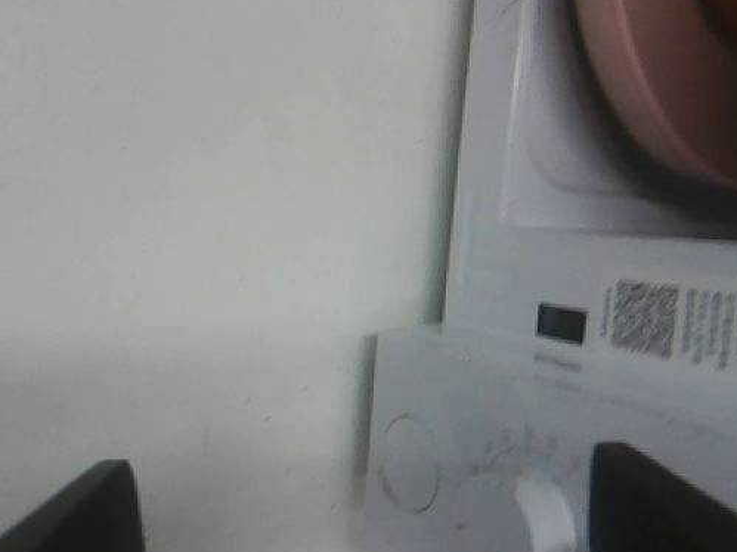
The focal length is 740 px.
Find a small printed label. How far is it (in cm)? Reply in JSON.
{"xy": [711, 323], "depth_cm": 18.6}
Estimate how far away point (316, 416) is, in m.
0.308
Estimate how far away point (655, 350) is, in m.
0.199
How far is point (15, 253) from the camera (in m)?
0.238
